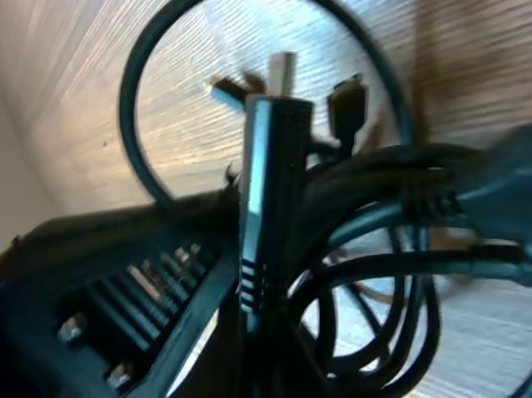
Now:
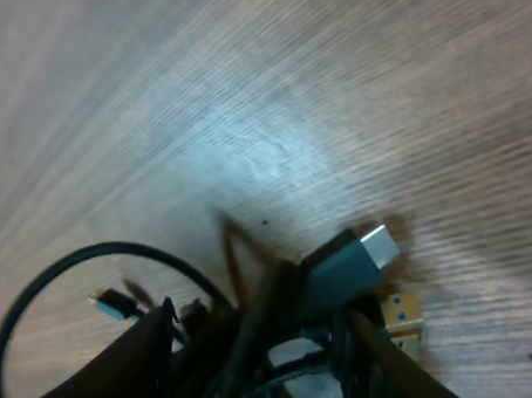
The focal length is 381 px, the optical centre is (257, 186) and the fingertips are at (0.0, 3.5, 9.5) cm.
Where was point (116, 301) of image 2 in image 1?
[234, 90]
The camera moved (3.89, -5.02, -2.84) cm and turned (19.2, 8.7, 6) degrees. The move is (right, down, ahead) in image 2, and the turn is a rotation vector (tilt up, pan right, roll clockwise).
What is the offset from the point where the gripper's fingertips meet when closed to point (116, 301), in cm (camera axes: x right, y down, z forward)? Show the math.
Same point in image 1: (234, 90)
Lens distortion: small
Without the rotation = (234, 90) rotated by (-19.2, -8.7, -6) degrees = (173, 225)
Disparity in y = 225 - 301 = -76 px
Pixels from centre = 225 - 186 = 39 px
Depth = (focal length * move down - pixels from centre * move ahead) / disparity = (381 * (-5.02) - 39 * (-2.84)) / (-76) = (-1912.62 - (-110.76)) / (-76) = -1801.86 / (-76) = 23.7 cm
Right of the camera = (x - centre x) * depth / focal length = (116 - 257) * 23.7 / 381 = -8.8 cm
Down from the camera = (y - centre y) * depth / focal length = (301 - 186) * 23.7 / 381 = 7.2 cm
From the fingertips = (right, down, depth) - fingertips = (-8.8, 7.2, 23.7) - (0.0, 3.5, 9.5) = (-8.8, 3.7, 14.2) cm
If I closed now, would that point be between the fingertips? no
